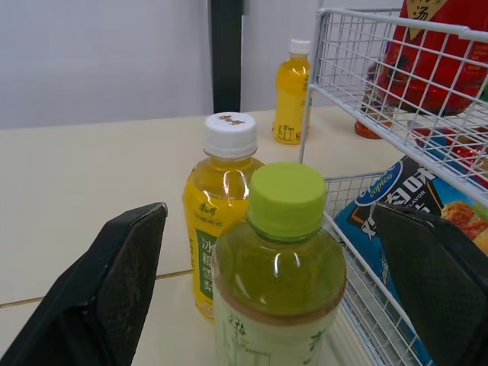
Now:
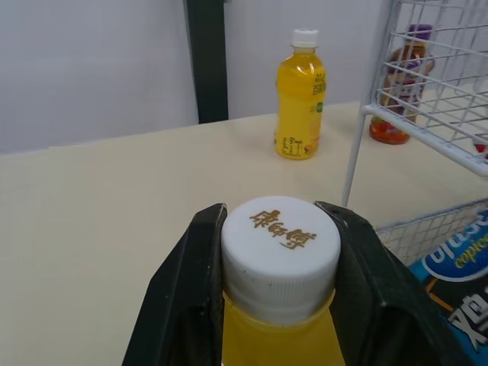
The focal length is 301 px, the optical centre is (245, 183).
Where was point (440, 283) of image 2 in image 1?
[360, 208]
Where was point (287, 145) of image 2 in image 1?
[281, 131]
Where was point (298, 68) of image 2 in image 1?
[293, 69]
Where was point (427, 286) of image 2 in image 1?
[353, 212]
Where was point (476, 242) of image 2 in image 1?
[383, 180]
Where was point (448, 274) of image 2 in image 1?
[365, 202]
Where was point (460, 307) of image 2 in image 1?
[367, 219]
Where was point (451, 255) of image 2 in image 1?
[369, 191]
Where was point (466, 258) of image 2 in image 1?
[375, 190]
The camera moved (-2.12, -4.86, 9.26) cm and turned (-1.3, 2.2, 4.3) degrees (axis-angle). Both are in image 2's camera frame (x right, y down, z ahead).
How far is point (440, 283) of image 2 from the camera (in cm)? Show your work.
Match in image 1: (360, 208)
Lens distortion: small
Corrected for the turn = (360, 208) rotated by (1.3, -2.2, -4.3) degrees = (348, 193)
Parallax in x = 348 - 440 = -92 px
Pixels from centre = 348 - 245 = 103 px
Depth = (focal length × move right - pixels from centre × move ahead) / parallax = (301 × (-2.12) - 103 × 9.26) / (-92) = (-638.12 - 953.78) / (-92) = -1591.9 / (-92) = 17.3 cm
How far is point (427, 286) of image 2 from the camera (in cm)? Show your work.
Match in image 1: (353, 212)
Lens distortion: small
Corrected for the turn = (353, 212) rotated by (1.3, -2.2, -4.3) degrees = (342, 197)
Parallax in y = 197 - 286 = -89 px
Pixels from centre = 197 - 183 = 14 px
Depth = (focal length × move down - pixels from centre × move ahead) / parallax = (301 × (-4.86) - 14 × 9.26) / (-89) = (-1462.86 - 129.64) / (-89) = -1592.5 / (-89) = 17.9 cm
